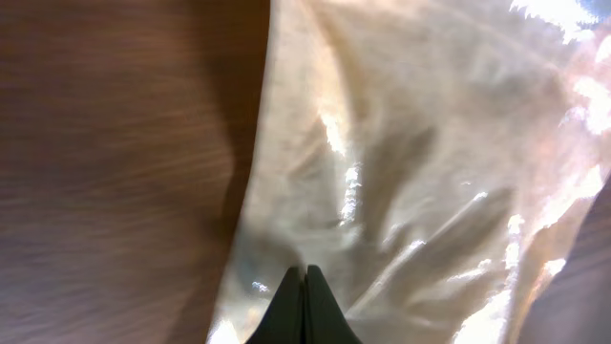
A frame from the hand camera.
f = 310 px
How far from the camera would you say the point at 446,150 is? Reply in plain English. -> About 4.8 inches.
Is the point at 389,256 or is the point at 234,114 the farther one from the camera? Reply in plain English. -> The point at 389,256 is the more distant one.
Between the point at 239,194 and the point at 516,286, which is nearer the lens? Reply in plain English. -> Should be the point at 239,194.
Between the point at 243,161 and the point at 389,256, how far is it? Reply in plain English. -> I'd say 2.7 inches.
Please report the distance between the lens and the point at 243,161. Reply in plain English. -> Maybe 3.9 inches.
